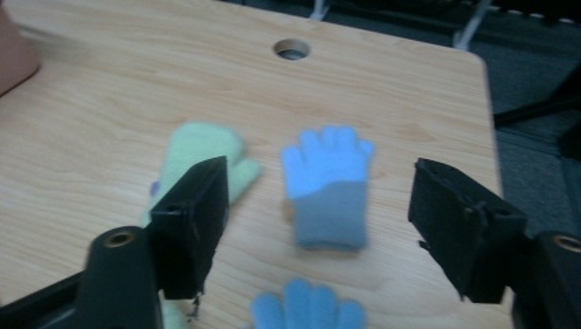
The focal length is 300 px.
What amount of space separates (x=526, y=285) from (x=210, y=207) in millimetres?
75

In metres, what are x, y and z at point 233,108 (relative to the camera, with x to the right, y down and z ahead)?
(-0.062, -0.060, 0.326)

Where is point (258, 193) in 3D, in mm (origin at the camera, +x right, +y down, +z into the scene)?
(-28, 26, 264)

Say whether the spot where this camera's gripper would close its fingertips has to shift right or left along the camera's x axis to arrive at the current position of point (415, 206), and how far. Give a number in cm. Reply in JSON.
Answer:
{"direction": "right", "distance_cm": 3.1}

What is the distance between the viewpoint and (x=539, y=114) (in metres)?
1.059

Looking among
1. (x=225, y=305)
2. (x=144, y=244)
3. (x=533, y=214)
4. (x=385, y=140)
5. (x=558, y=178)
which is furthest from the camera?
(x=558, y=178)

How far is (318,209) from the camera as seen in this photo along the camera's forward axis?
0.792 ft

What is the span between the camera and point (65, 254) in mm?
226

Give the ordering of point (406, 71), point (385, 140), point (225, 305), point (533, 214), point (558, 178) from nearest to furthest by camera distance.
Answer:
point (225, 305) → point (385, 140) → point (406, 71) → point (533, 214) → point (558, 178)

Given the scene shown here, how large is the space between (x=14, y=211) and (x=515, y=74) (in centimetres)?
181.8

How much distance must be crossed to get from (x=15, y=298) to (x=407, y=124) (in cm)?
36.6

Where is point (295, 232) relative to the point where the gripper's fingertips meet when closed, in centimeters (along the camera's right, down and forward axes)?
(-0.5, 4.6, 11.6)

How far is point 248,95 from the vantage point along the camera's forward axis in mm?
340

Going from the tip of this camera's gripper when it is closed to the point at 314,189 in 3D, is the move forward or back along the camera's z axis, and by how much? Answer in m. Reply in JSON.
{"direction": "forward", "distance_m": 0.144}

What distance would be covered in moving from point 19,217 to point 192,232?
0.265 m

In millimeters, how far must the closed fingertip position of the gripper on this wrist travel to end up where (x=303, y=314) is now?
130

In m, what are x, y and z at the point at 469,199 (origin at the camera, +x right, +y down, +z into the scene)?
(0.043, 0.009, 0.071)

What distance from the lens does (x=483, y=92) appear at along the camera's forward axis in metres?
0.361

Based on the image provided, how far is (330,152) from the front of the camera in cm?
28.0

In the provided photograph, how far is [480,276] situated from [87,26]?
1.705ft

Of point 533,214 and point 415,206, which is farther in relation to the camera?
point 533,214

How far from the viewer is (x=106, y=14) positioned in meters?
0.432

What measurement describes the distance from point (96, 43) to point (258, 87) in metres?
0.232

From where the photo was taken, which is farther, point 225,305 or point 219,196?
point 225,305

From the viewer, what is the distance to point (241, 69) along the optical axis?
369 mm

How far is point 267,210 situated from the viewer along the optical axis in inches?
10.02

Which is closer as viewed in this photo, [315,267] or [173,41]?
[315,267]
